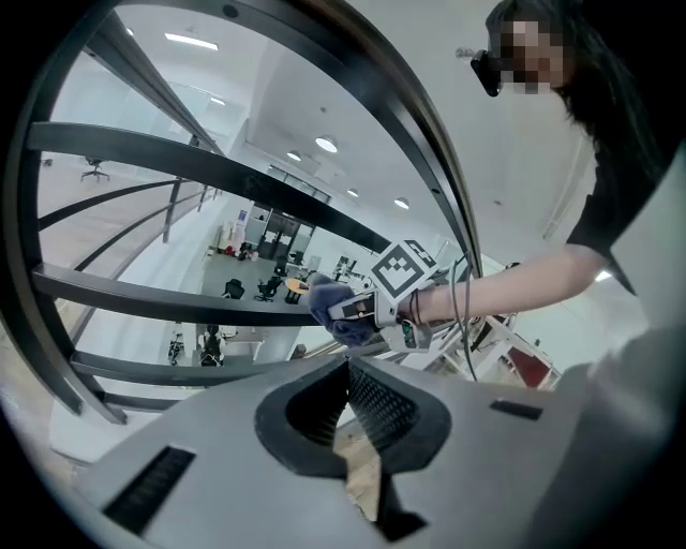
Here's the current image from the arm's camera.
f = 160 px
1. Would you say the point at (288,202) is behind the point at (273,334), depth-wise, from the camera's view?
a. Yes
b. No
b.
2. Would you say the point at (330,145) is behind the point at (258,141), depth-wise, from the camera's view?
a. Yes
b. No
b.
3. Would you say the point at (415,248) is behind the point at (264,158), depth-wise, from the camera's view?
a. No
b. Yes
a.
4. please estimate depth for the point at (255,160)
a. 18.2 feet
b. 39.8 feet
a.
